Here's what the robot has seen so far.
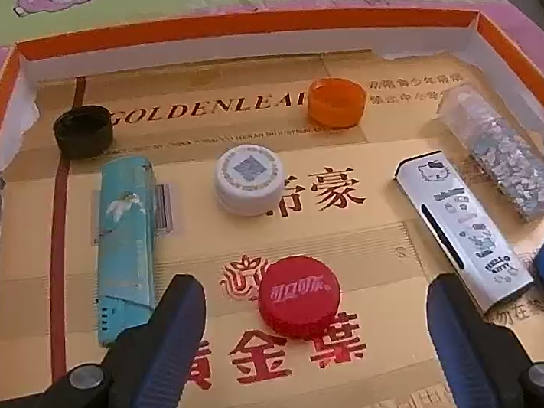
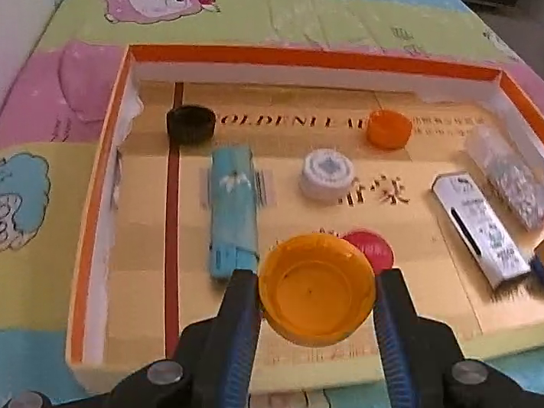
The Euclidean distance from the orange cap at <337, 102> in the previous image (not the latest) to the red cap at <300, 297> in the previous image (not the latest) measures 0.12 metres.
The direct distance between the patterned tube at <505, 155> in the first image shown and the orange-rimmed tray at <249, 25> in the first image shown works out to 0.16 metres.
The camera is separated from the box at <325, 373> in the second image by 0.17 metres.
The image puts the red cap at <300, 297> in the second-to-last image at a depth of 0.16 metres.
